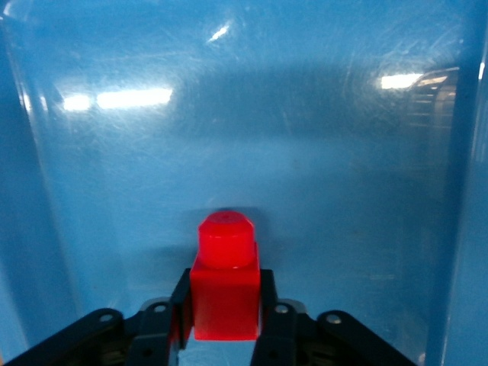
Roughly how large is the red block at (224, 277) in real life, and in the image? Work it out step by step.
Physical size ≈ 6.0 cm
Endpoints: (224, 211), (224, 340)
Apparent size = 340 − 211 = 129 px
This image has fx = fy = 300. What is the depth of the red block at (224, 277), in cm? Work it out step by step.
Distance from the camera = focal length × physical size ÷ apparent size = 300 × 6.0 ÷ 129 = 14.0 cm
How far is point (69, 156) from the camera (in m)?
0.146
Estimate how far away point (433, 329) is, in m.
0.175
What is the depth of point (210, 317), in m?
0.135
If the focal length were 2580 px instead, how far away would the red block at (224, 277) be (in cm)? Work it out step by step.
Distance from the camera = focal length × physical size ÷ apparent size = 2580 × 6.0 ÷ 129 = 120.0 cm
